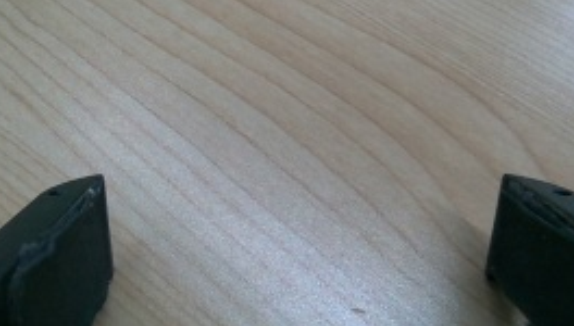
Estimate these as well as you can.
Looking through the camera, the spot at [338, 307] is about four inches away.
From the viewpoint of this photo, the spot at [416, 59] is five inches away.
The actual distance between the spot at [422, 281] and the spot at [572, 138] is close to two inches.
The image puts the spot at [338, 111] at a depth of five inches.
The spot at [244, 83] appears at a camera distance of five inches.
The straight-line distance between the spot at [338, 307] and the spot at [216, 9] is four inches.
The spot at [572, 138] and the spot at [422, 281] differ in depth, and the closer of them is the spot at [422, 281].
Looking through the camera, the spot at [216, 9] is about six inches away.
